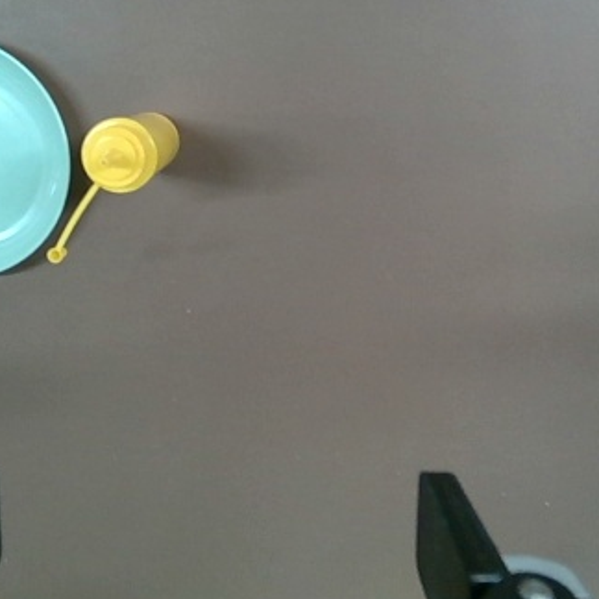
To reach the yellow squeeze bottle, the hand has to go left.
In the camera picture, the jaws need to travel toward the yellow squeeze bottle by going up.
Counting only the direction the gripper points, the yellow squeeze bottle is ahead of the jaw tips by 29.0 centimetres.
